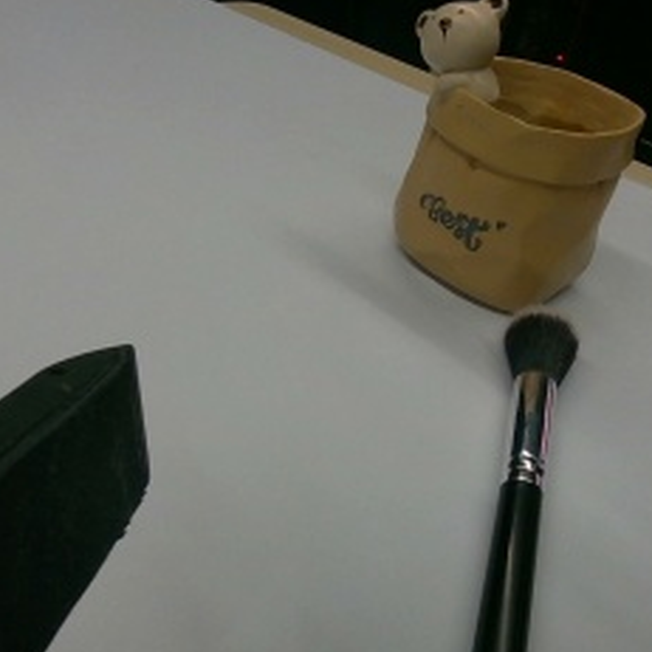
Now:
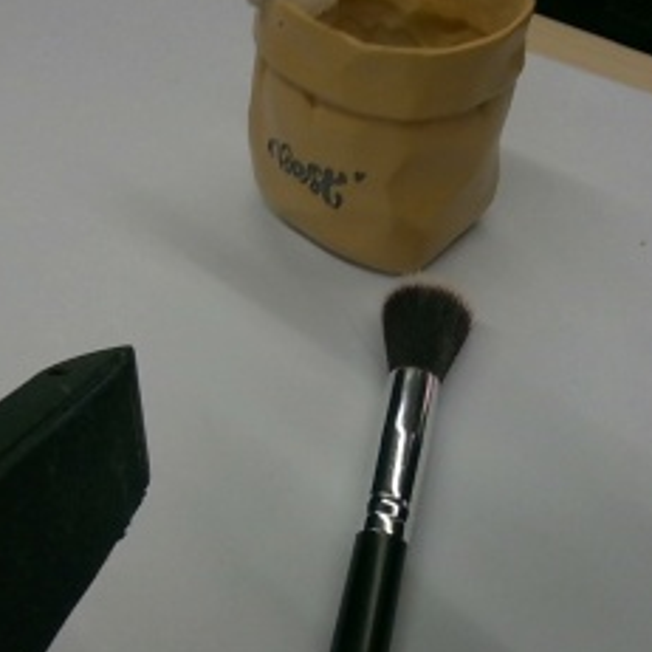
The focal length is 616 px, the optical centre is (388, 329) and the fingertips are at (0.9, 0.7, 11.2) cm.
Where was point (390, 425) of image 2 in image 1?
[523, 410]
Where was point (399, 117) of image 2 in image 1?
[544, 180]
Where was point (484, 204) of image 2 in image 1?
[580, 269]
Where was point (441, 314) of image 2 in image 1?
[558, 336]
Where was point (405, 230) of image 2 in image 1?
[527, 272]
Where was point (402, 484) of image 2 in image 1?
[535, 450]
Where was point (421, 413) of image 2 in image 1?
[545, 405]
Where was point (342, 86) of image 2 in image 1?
[504, 153]
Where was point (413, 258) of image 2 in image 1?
[528, 299]
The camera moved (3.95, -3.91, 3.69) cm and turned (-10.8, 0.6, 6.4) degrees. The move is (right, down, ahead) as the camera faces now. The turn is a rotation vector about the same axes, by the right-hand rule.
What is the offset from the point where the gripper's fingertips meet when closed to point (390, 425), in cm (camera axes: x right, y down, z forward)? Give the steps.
Match in image 1: (523, 410)
Lens distortion: small
Corrected for the turn = (523, 410) rotated by (10.8, -0.6, -6.4) degrees = (517, 278)
Shift in y = 278 − 425 = -147 px
Pixels from centre = 278 − 329 = -51 px
Depth = (focal length × move down − pixels from centre × move ahead) / shift = (616 × (-3.91) − (-51) × 3.69) / (-147) = (-2408.56 − (-188.19)) / (-147) = -2220.37 / (-147) = 15.1 cm
Right of the camera = (x − centre x) × depth / focal length = (390 − 388) × 15.1 / 616 = 0.0 cm
Down from the camera = (y − centre y) × depth / focal length = (425 − 329) × 15.1 / 616 = 2.4 cm
Offset = (right, down, depth) − fingertips = (0.0, 2.4, 15.1) − (0.9, 0.7, 11.2) = (-0.9, 1.7, 3.9) cm
Between the fingers? no
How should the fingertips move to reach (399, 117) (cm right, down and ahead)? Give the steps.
Match in image 1: (544, 180)
Lens distortion: small
Corrected for the turn = (544, 180) rotated by (10.8, -0.6, -6.4) degrees = (522, 33)
Shift in x = 522 − 399 = 123 px
Pixels from centre = 522 − 388 = 134 px
Depth = (focal length × move right − pixels from centre × move ahead) / shift = (616 × 3.95 − 134 × 3.69) / 123 = (2433.2 − 494.46) / 123 = 1938.74 / 123 = 15.8 cm
Right of the camera = (x − centre x) × depth / focal length = (399 − 388) × 15.8 / 616 = 0.3 cm
Down from the camera = (y − centre y) × depth / focal length = (117 − 329) × 15.8 / 616 = -5.4 cm
Offset = (right, down, depth) − fingertips = (0.3, -5.4, 15.8) − (0.9, 0.7, 11.2) = (-0.6, -6.1, 4.6) cm
Between the fingers? no
